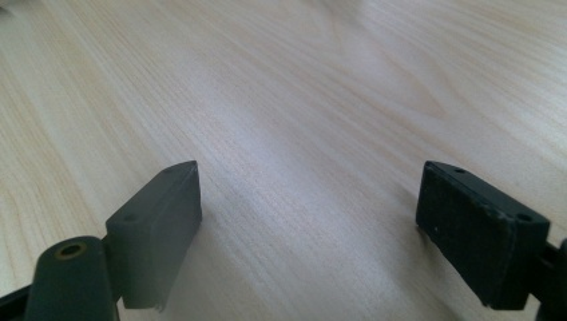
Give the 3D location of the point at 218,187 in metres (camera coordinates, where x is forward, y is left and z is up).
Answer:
(0.112, 0.025, -0.011)

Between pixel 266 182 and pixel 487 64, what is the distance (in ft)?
0.409

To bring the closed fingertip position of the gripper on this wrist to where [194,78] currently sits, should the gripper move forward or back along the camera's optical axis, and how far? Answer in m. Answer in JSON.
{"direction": "forward", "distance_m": 0.027}

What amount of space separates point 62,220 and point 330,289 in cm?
9.9

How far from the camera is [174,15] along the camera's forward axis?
0.163 m

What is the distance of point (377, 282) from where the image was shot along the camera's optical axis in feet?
0.315

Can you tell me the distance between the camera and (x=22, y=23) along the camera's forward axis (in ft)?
0.523

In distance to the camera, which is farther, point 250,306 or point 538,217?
point 250,306

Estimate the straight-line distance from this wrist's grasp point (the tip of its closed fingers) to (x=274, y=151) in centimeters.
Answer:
1.7

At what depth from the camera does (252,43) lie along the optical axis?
0.494 feet

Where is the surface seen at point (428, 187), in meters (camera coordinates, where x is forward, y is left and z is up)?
(0.084, -0.042, -0.008)

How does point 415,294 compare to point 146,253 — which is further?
point 415,294

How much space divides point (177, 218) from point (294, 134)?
0.065 meters

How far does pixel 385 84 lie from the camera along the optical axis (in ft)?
0.449

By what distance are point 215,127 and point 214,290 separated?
65 millimetres

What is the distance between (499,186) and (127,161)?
0.148 m

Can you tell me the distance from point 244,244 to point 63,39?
148 mm

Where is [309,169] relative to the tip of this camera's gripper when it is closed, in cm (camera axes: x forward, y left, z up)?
(0.4, -0.2, 0.3)

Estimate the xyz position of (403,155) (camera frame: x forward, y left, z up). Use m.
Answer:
(0.119, -0.049, 0.002)

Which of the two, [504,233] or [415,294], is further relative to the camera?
[415,294]

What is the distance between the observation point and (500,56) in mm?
145

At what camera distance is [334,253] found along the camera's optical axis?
0.101 metres

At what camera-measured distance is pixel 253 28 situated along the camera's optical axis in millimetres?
156

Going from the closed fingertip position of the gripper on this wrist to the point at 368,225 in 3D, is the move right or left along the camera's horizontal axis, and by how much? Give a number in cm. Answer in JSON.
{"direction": "right", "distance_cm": 2.2}

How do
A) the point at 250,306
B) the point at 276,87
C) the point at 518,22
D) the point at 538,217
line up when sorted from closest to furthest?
the point at 538,217 < the point at 250,306 < the point at 276,87 < the point at 518,22

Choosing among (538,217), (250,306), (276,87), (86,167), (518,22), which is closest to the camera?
(538,217)

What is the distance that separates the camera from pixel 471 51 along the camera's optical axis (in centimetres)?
14.7
